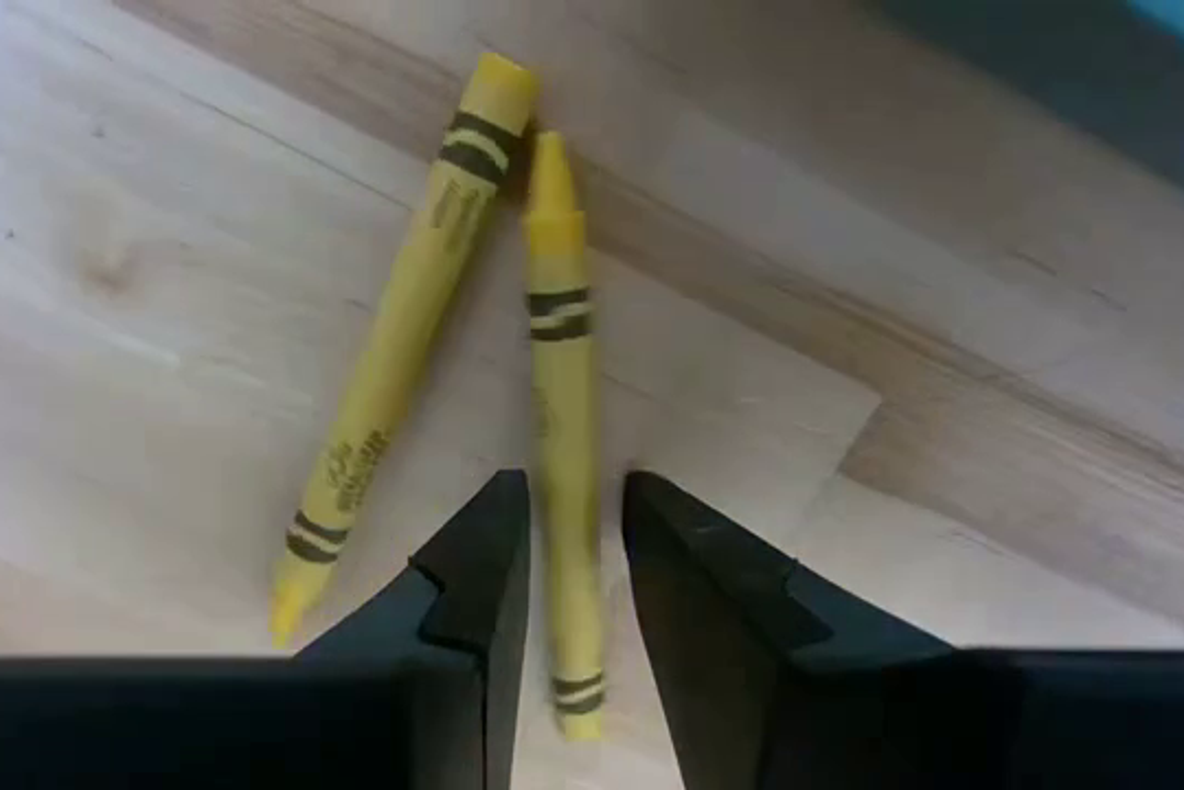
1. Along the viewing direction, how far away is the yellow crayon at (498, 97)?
0.091 metres
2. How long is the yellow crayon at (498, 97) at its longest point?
0.096 metres
